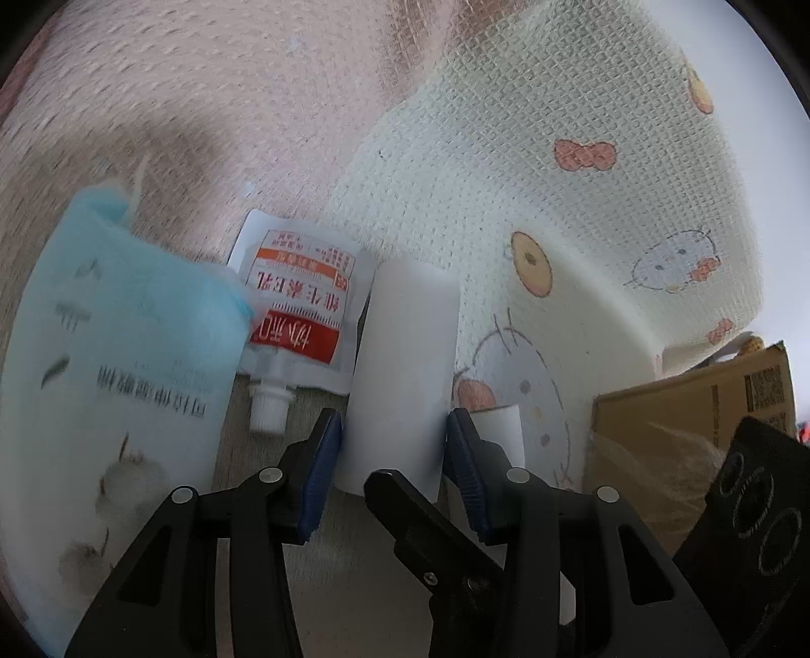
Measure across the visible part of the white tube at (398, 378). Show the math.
Real size ≈ 4.1 cm
Edge pixels: (354, 371), (451, 387)
Size in pixels = √((451 − 354)² + (387 − 371)²) = 98 px
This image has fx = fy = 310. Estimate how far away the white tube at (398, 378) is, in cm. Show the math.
Depth = focal length × real size ÷ size in pixels = 310 × 4.1 ÷ 98 = 13.0 cm
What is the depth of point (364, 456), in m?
0.111
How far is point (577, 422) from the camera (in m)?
0.221
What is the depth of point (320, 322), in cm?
13.0
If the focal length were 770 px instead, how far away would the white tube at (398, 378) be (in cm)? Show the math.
Depth = focal length × real size ÷ size in pixels = 770 × 4.1 ÷ 98 = 32.2 cm
